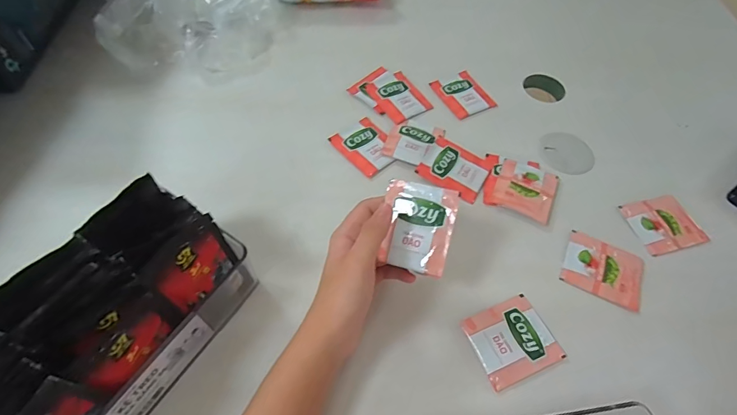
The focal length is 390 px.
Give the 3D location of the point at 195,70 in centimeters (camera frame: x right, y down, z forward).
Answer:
(-23.8, -18.8, 53.2)

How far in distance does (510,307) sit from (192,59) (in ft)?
1.683

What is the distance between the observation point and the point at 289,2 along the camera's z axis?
2.066 feet

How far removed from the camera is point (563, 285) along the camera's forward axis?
39.3 centimetres

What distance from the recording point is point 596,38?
0.766 metres

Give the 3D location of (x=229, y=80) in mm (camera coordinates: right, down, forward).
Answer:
(-192, -175, 535)

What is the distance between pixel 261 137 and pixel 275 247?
0.509ft

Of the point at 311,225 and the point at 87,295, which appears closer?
the point at 87,295

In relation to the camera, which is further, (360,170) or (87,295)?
(360,170)

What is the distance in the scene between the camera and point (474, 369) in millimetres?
342

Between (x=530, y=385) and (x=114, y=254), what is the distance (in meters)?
0.349

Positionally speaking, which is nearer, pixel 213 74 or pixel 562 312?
pixel 562 312

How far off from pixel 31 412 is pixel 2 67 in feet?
1.502

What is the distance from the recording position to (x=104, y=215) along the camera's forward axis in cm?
29.4

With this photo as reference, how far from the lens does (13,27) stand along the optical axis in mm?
485

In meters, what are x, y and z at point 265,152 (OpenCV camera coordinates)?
(-0.124, -0.066, 0.465)

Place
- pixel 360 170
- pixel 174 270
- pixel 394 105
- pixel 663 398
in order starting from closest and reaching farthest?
pixel 174 270 → pixel 663 398 → pixel 360 170 → pixel 394 105

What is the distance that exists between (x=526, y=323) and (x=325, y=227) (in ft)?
0.723

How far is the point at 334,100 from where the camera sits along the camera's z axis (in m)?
0.521

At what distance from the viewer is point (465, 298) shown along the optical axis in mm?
376

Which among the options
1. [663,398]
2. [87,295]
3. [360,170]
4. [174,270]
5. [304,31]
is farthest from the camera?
[304,31]

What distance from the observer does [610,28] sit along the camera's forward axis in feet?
2.452

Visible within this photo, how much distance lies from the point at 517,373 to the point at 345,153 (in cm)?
29.4
